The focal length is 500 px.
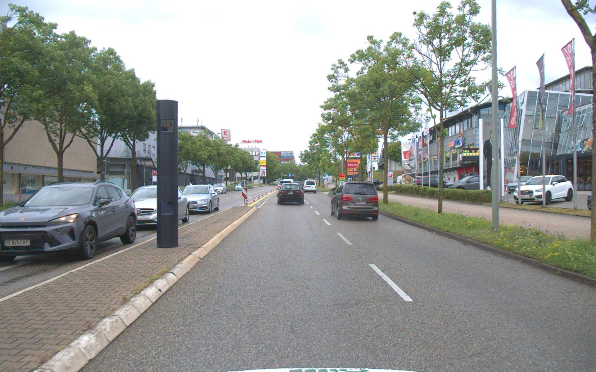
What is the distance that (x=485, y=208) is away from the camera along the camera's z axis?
26.3 m

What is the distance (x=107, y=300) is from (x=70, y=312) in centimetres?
57

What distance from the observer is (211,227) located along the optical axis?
15.5m

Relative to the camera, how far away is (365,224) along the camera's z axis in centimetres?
1930

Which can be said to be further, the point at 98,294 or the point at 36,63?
the point at 36,63

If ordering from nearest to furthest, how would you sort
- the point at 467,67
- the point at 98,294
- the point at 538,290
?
the point at 98,294, the point at 538,290, the point at 467,67

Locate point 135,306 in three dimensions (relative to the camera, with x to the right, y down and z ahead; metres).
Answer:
(-1.90, 1.33, 5.69)

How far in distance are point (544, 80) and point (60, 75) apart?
82.6 ft

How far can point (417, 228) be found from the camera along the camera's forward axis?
1788cm

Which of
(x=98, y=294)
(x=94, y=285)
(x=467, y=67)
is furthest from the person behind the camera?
(x=467, y=67)

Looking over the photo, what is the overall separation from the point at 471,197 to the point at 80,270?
1098 inches

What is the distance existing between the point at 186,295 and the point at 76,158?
67.5 meters

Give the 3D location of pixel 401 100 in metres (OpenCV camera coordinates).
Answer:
(5.56, -4.43, 28.14)

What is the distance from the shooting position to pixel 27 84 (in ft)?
85.8

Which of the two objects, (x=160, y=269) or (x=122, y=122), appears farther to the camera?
(x=122, y=122)

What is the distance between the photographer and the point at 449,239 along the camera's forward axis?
14.4m

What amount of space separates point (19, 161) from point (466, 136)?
60.9 meters

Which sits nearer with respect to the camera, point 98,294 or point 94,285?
point 98,294

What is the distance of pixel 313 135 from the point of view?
49.4m

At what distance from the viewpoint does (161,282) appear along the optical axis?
7.01m

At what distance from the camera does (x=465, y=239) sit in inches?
544

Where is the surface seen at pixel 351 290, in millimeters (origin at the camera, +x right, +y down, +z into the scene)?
(707, 1492, 7253)

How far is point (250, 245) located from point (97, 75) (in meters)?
27.0
